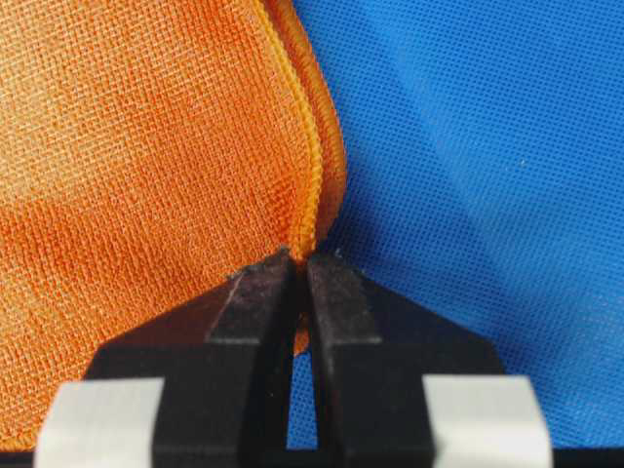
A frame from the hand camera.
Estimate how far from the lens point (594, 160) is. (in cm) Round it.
about 17cm
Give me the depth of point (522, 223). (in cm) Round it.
about 17cm
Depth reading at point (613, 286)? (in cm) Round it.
about 17cm
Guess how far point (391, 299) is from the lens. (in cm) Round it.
about 11cm
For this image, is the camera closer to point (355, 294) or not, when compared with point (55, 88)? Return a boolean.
true
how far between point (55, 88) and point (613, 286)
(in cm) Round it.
about 16cm
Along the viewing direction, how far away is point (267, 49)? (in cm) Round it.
about 17cm
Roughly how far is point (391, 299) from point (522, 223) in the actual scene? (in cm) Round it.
about 8cm
